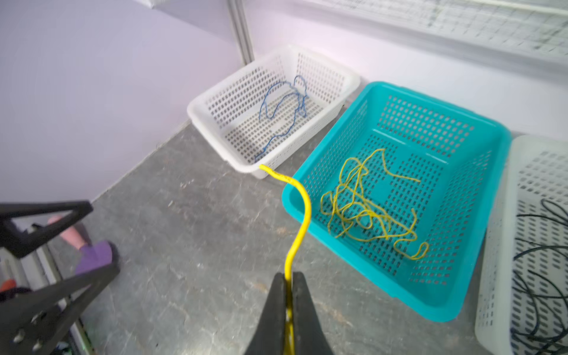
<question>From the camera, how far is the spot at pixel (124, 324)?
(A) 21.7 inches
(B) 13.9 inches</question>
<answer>(B)</answer>
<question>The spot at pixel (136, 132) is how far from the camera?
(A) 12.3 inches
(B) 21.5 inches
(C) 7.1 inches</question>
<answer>(B)</answer>
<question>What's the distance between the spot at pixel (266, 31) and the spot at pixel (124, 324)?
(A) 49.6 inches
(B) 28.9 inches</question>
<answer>(B)</answer>
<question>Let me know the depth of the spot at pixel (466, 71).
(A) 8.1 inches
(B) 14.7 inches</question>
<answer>(B)</answer>
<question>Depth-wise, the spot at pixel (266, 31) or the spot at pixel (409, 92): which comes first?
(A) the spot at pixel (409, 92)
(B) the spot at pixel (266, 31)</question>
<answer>(A)</answer>
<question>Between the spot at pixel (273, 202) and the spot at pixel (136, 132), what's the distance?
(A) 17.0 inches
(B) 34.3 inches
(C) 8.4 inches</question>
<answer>(A)</answer>
